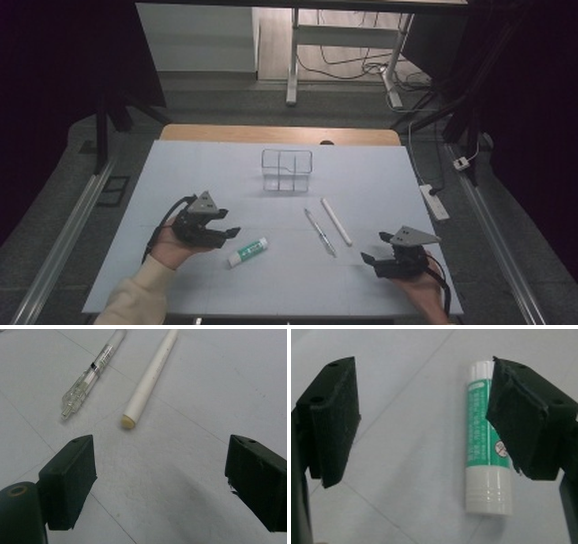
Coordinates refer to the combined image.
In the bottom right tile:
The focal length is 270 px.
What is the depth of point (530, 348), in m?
0.214
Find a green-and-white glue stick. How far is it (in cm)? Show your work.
Location: (484, 442)
Endpoints: (488, 361), (488, 514)
Size in pixels = 514 − 361 = 153 px
True size ≈ 9.6 cm
Distance = focal length × true size / size in pixels = 270 × 9.6 / 153 = 16.9 cm
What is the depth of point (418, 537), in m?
0.159
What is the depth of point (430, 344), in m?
0.215
